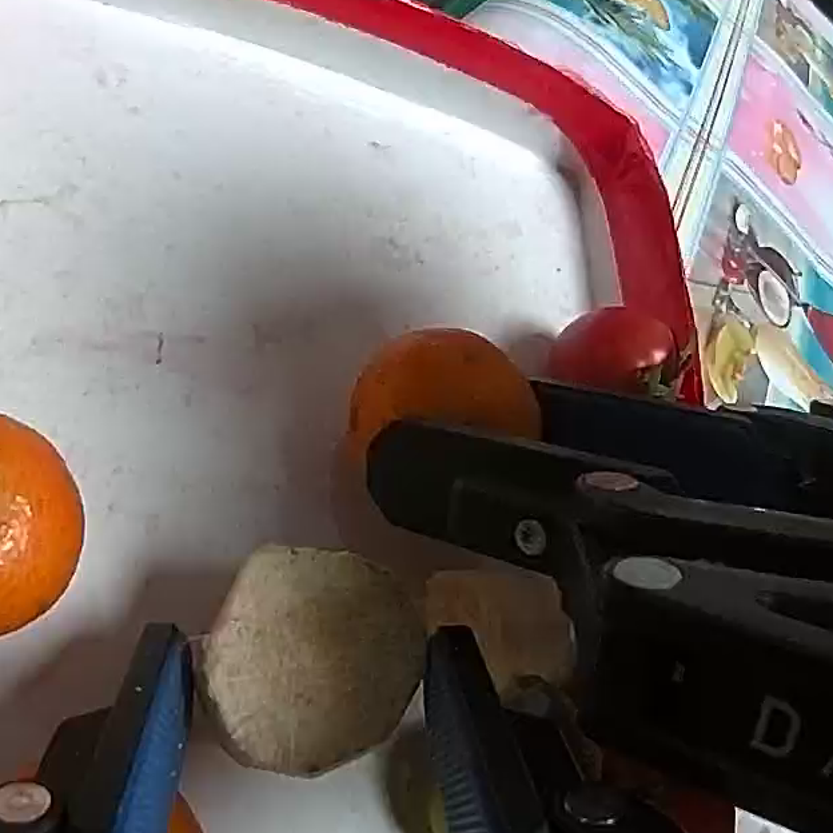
> how wide is the beige cut chunk at pixel (313, 649), more than 12 mm? (Y/N)
Y
> Need the closer of the red-rimmed white tray and the beige cut chunk at pixel (313, 649) to the camera.
The beige cut chunk
> The red tomato — depth?
About 168 mm
